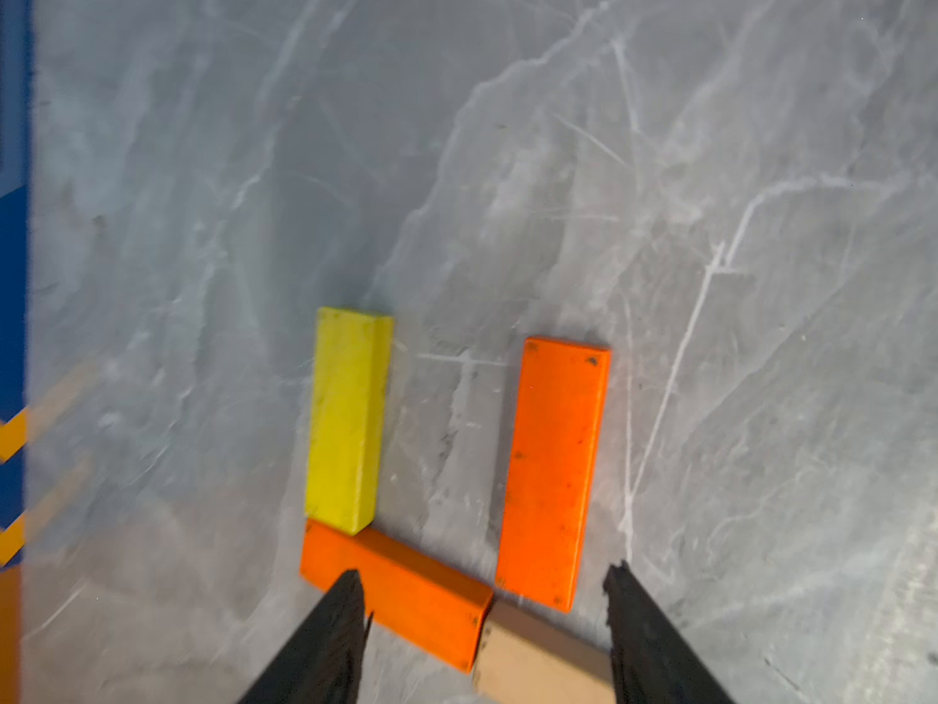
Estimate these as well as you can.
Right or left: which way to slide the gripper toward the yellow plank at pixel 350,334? Left
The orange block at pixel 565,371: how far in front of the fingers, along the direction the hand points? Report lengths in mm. 66 millimetres
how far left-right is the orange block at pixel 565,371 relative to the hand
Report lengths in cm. Right 2.6 centimetres
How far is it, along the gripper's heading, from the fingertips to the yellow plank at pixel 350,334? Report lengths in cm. 9.9 centimetres
